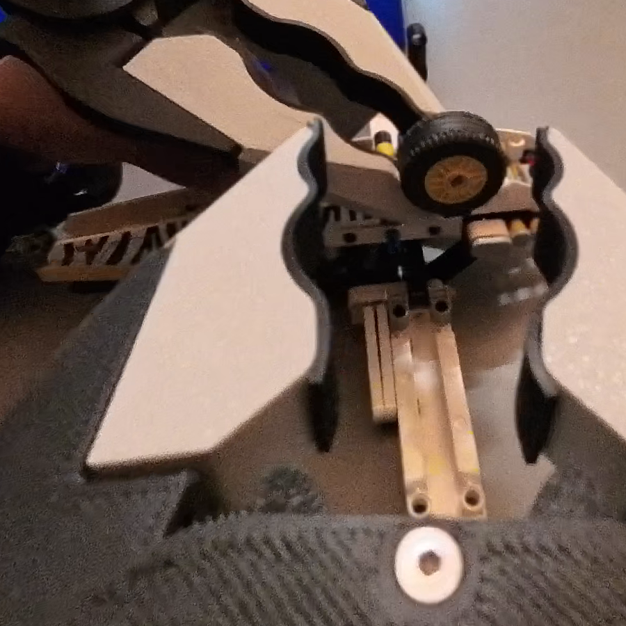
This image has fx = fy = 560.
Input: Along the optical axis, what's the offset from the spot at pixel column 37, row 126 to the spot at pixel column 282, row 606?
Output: -16.9 cm
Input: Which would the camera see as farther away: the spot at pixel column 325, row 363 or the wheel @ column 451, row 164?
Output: The wheel @ column 451, row 164
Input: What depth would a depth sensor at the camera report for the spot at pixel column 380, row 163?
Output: 16.2 cm
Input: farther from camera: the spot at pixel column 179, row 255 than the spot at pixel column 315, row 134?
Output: No
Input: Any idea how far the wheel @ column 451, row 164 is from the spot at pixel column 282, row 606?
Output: 11.7 cm
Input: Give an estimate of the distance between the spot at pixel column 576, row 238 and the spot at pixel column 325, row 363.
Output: 4.6 cm
